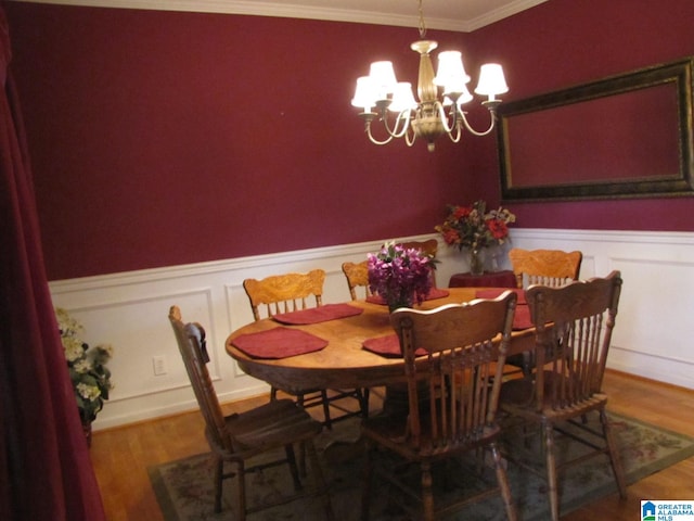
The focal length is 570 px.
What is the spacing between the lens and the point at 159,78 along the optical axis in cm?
358

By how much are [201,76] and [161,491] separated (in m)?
2.47

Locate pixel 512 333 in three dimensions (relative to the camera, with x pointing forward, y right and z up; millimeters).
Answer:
(2193, 631, -279)

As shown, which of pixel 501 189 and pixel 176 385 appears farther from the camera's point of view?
pixel 501 189

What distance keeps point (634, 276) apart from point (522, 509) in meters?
1.97

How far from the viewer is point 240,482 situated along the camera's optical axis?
216cm

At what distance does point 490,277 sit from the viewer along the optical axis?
13.4ft

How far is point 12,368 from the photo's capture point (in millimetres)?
1223

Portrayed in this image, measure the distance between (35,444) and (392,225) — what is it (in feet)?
11.3

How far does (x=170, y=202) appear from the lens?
3.66 m

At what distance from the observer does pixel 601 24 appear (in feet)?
12.0

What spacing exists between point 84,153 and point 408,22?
8.29 ft

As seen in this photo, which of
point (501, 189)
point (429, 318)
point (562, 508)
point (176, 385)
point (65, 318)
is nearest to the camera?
point (429, 318)

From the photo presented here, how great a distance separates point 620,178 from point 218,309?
275 centimetres

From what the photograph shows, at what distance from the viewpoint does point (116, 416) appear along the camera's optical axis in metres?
3.60

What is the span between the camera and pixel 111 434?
11.4 ft

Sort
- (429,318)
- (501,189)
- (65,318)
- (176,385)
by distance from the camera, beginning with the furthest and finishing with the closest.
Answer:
(501,189), (176,385), (65,318), (429,318)

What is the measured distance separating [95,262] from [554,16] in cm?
343

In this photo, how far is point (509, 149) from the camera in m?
4.50

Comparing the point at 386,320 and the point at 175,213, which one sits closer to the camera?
the point at 386,320

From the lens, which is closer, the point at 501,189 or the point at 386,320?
the point at 386,320

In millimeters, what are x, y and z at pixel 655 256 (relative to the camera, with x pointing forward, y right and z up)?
(3521, 1890, 23)

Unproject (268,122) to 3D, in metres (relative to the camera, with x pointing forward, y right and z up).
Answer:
(3.93, -0.54, 0.94)
